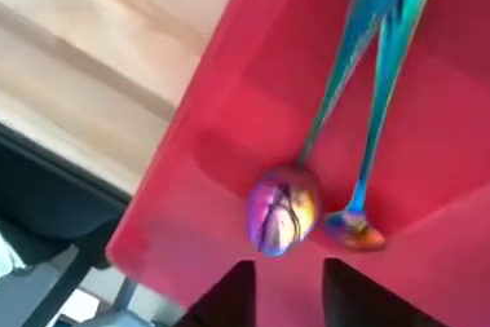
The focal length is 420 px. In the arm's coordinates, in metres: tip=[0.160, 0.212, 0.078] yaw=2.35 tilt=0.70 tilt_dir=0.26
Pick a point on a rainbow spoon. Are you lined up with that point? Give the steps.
Rainbow spoon: pixel (283, 204)
Where the gripper would land if lowered straight down: (364, 87)
Offset right in the picture ≈ -0.019 m
Offset up in the picture ≈ -0.049 m
Picture right, in the arm's axes = (cos(yaw), sin(yaw)) = (cos(2.35), sin(2.35)) = (-0.703, 0.711)
Picture up, in the arm's axes = (-sin(yaw), cos(yaw)) = (-0.711, -0.703)
Move = offset right · picture right + offset up · picture up = -0.019 · (-0.703, 0.711) + (-0.049) · (-0.711, -0.703) = (0.048, 0.021) m
New position = tip + move = (0.160, 0.212) + (0.048, 0.021) = (0.208, 0.233) m
Length of the move = √(0.048² + 0.021²) = 0.052 m
Lined up (within 0.02 m)? 0.052 ≥ 0.02, so no
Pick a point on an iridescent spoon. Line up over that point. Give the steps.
Iridescent spoon: pixel (349, 226)
Where the gripper would land if lowered straight down: (364, 87)
Offset right in the picture ≈ 0.010 m (measured in the arm's xy plane; from this camera angle, the point appears left of the landing spot)
Offset up in the picture ≈ -0.078 m
Picture right, in the arm's axes = (cos(yaw), sin(yaw)) = (cos(2.35), sin(2.35)) = (-0.703, 0.711)
Picture up, in the arm's axes = (-sin(yaw), cos(yaw)) = (-0.711, -0.703)
Move = offset right · picture right + offset up · picture up = 0.010 · (-0.703, 0.711) + (-0.078) · (-0.711, -0.703) = (0.048, 0.062) m
New position = tip + move = (0.160, 0.212) + (0.048, 0.062) = (0.208, 0.274) m
Length of the move = √(0.048² + 0.062²) = 0.078 m
Lined up before moving (within 0.02 m)? 0.078 ≥ 0.02, so no
